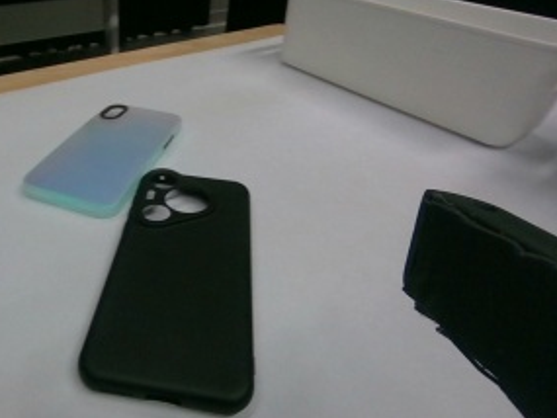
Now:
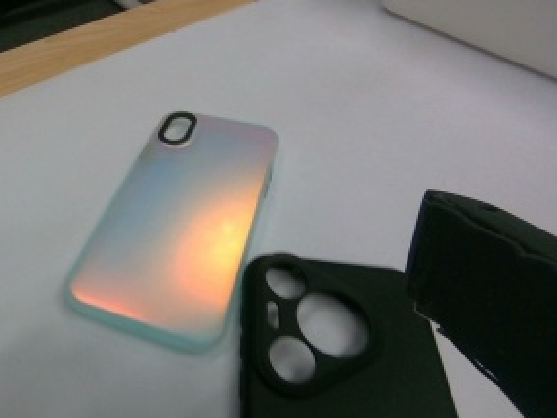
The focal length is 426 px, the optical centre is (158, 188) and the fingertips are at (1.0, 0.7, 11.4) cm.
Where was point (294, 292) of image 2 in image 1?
[166, 187]
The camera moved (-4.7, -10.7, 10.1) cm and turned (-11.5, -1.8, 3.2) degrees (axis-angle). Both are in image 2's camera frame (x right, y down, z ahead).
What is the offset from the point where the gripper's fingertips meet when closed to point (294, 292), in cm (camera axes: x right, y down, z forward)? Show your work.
Same point in image 1: (166, 187)
Lens distortion: small
Without the rotation = (166, 187) rotated by (11.5, 1.8, -3.2) degrees = (177, 99)
Parallax in y = 99 - 292 = -193 px
Pixels from centre = 99 - 188 = -89 px
Depth = (focal length * move down - pixels from centre * move ahead) / parallax = (426 * (-10.7) - (-89) * 10.1) / (-193) = (-4558.2 - (-898.9)) / (-193) = -3659.3 / (-193) = 19.0 cm
Right of the camera = (x - centre x) * depth / focal length = (294 - 158) * 19.0 / 426 = 6.1 cm
Down from the camera = (y - centre y) * depth / focal length = (292 - 188) * 19.0 / 426 = 4.6 cm
From the fingertips = (right, down, depth) - fingertips = (6.1, 4.6, 19.0) - (1.0, 0.7, 11.4) = (5.1, 3.9, 7.6) cm
Would closing now pinch that exact spot? no
